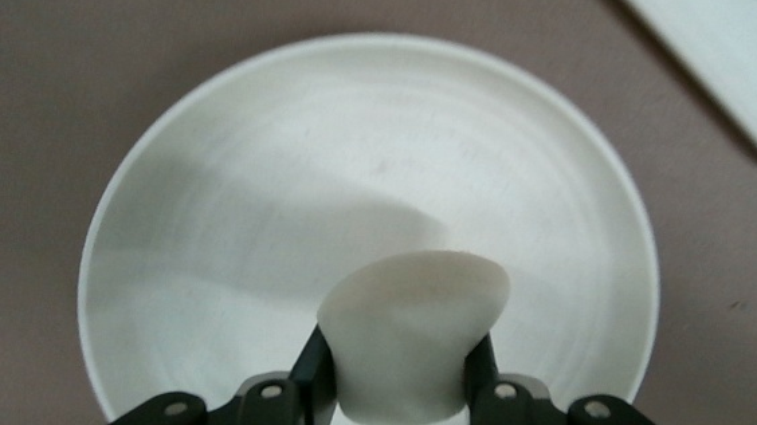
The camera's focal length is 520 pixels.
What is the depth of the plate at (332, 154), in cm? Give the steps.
Physical span ≈ 18.2 cm
Edge pixels: (89, 230), (644, 215)
Apparent span = sqrt((644 - 89)^2 + (230 - 215)^2) = 555 px
Depth = focal length * physical span / apparent span = 520 * 18.2 / 555 = 17.1 cm
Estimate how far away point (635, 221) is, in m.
0.18
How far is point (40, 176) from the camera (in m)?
0.18
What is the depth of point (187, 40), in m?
0.17
